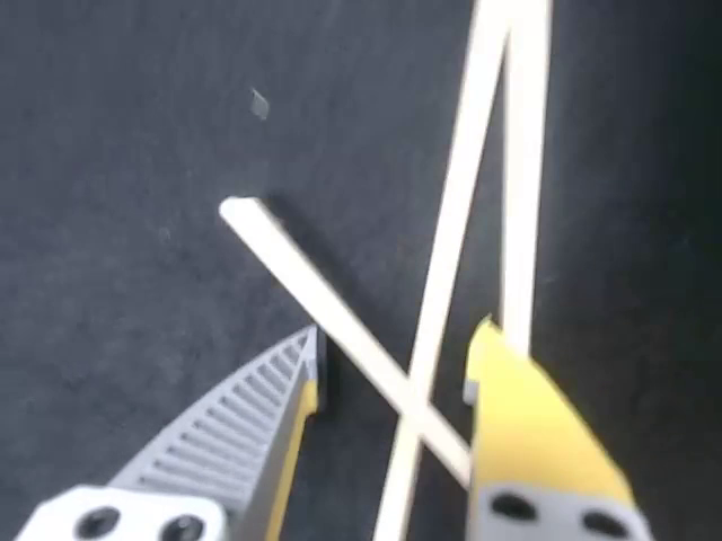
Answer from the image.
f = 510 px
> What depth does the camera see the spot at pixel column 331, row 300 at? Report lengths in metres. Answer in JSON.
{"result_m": 0.113}
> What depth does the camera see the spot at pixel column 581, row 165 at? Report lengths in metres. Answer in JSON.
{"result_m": 0.107}
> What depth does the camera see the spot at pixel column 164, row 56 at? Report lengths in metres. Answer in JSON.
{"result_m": 0.111}
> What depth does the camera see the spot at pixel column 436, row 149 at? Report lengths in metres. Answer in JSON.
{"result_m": 0.109}
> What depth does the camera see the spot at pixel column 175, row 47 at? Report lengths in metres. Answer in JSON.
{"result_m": 0.111}
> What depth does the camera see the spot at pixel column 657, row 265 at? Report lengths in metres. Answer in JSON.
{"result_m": 0.108}
